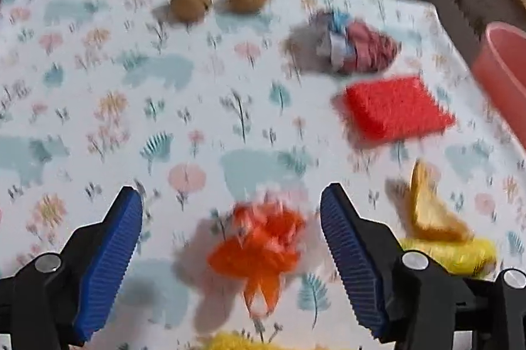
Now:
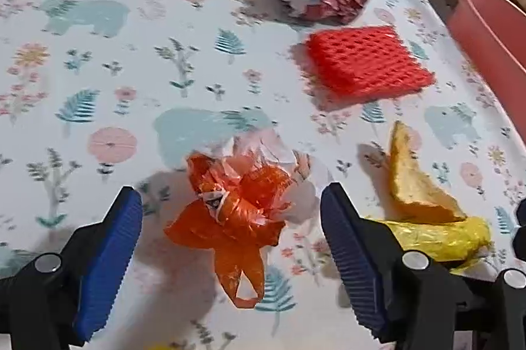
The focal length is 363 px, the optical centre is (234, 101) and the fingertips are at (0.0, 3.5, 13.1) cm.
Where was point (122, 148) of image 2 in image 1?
[196, 180]
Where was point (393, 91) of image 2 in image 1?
[417, 133]
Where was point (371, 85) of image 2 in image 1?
[398, 128]
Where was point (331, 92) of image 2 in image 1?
[364, 135]
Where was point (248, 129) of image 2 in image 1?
[296, 167]
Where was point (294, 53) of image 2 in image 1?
[333, 103]
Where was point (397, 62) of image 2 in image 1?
[422, 107]
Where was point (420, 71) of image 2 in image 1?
[442, 114]
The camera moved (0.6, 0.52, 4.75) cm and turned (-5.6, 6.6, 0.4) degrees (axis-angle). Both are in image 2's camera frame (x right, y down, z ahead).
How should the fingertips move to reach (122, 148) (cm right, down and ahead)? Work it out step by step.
Same point in image 1: (196, 180)
Lens distortion: too large to triangulate
Estimated depth ≈ 17.1 cm
Right of the camera ≈ -5.4 cm
Down from the camera ≈ 2.3 cm
Offset = (right, down, depth) − fingertips = (-5.4, 2.3, 17.1) − (0.0, 3.5, 13.1) = (-5.4, -1.2, 4.0) cm
If I closed now, would that point be between the fingertips? no
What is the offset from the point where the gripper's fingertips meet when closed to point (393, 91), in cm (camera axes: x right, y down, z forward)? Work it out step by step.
Same point in image 1: (417, 133)
Lens distortion: too large to triangulate
Estimated depth ≈ 23.6 cm
Right of the camera ≈ 11.1 cm
Down from the camera ≈ -0.7 cm
Offset = (right, down, depth) − fingertips = (11.1, -0.7, 23.6) − (0.0, 3.5, 13.1) = (11.1, -4.2, 10.5) cm
If I closed now, would that point be between the fingertips? no
